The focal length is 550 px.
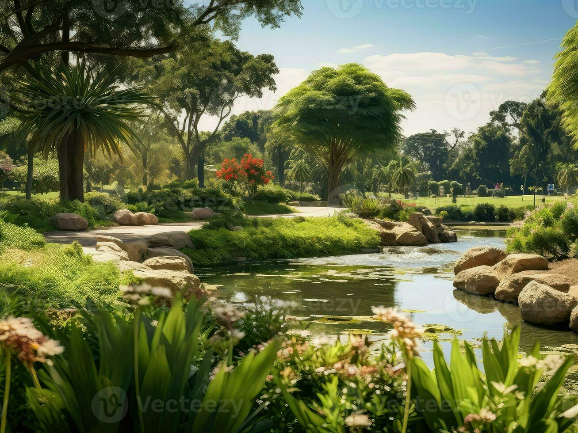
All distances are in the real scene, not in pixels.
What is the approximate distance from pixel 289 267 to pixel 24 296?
7856 mm

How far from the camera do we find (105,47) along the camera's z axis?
55.4 feet

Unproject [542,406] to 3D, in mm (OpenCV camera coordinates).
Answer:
(1000, 750, 2105)

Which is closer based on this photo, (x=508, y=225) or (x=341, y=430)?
(x=341, y=430)

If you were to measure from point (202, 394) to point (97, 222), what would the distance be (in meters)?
15.5

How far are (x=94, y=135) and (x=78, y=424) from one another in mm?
15097

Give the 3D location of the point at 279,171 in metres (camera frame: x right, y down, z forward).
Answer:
(-1.00, -5.01, 61.22)

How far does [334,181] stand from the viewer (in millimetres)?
37599

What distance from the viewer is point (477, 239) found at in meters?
23.5

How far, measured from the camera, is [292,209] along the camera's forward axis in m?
27.7

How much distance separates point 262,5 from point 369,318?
13.4 meters

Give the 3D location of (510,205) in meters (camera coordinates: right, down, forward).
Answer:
(19.35, -0.95, 46.92)

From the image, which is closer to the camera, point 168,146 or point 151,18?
point 151,18

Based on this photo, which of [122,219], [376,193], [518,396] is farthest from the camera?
[376,193]

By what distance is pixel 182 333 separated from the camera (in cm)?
220

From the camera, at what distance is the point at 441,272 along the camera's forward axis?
1302cm

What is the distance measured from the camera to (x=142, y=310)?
3133mm

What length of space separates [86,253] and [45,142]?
25.0ft

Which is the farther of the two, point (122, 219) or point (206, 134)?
point (206, 134)

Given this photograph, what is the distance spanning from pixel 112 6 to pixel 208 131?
5133 cm

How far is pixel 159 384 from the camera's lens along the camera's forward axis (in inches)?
82.4

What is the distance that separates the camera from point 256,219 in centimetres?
1806

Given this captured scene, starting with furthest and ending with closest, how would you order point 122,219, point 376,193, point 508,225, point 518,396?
point 376,193 > point 508,225 > point 122,219 > point 518,396
